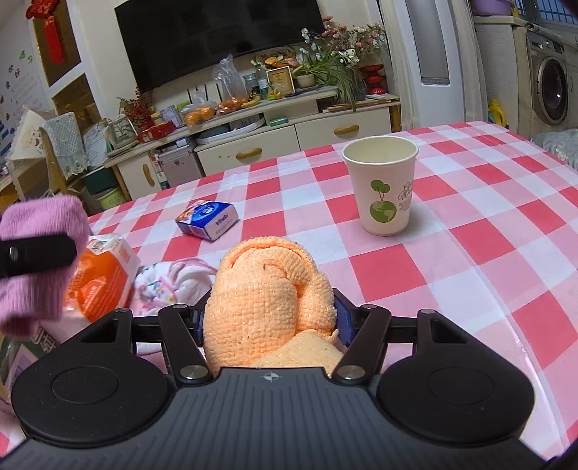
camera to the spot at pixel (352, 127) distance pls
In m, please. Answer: 1.23
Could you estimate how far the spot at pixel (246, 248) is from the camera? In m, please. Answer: 0.11
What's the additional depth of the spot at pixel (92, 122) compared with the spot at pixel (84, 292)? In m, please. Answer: 1.23
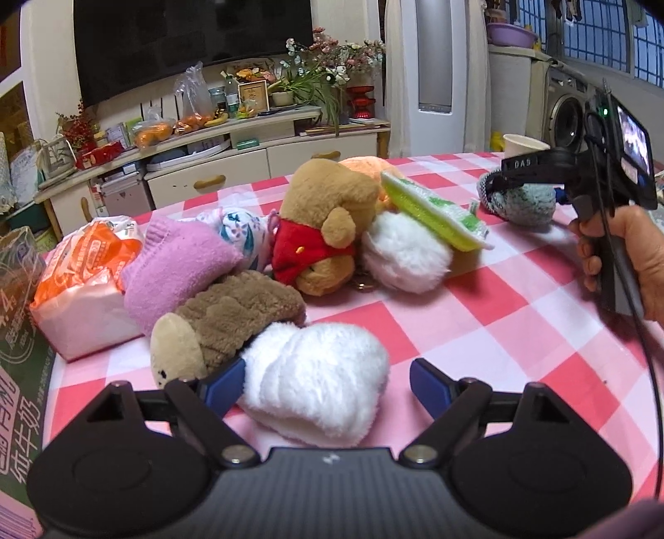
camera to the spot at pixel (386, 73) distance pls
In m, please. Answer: 1.19
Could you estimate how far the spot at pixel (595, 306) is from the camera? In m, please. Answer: 0.18
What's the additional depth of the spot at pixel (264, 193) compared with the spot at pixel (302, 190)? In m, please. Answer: 0.18
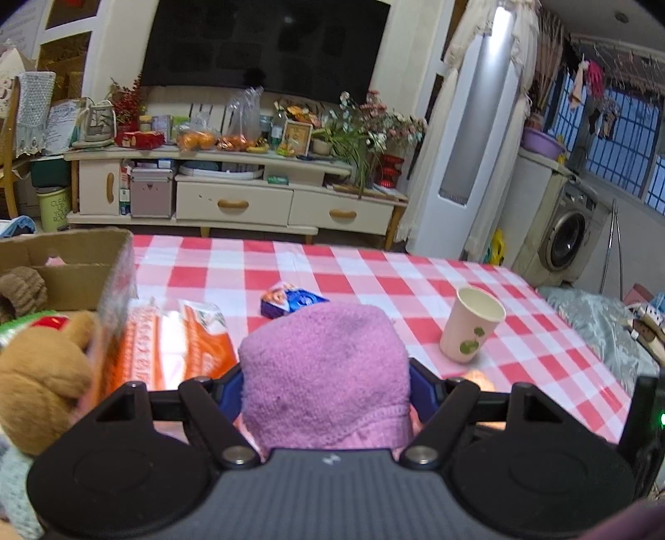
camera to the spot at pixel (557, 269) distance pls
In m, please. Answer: 1.56
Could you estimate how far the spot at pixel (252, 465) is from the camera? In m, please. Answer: 0.06
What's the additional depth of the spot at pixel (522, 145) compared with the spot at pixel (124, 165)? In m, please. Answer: 0.48
